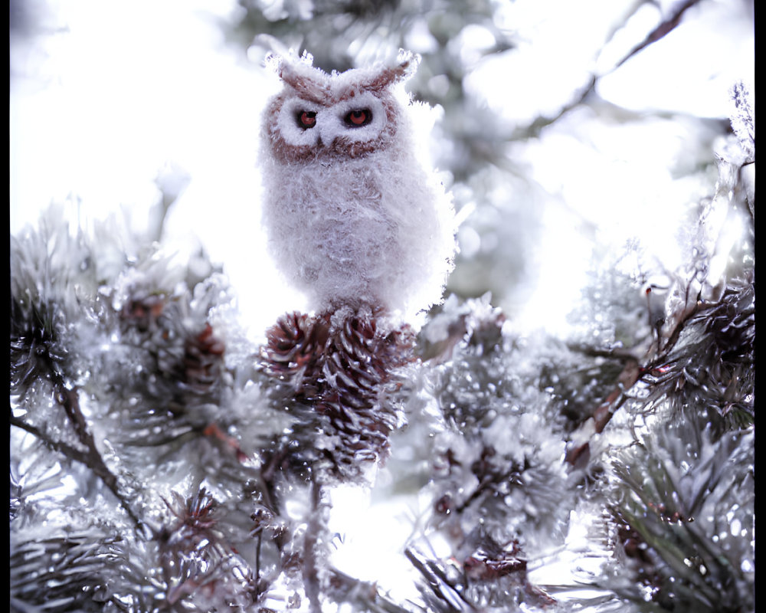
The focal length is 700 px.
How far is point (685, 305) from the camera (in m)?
0.258
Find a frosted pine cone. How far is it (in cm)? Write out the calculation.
Position in the image: (338, 385)
Endpoints: (335, 313), (342, 479)
Size in pixels = √((342 - 335)² + (479 - 313)²) = 166 px
Physical size ≈ 6.0 cm
Distance = focal length × physical size / size in pixels = 700 × 6.0 / 166 = 25.3 cm
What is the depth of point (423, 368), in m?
0.258
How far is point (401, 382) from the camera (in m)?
0.256
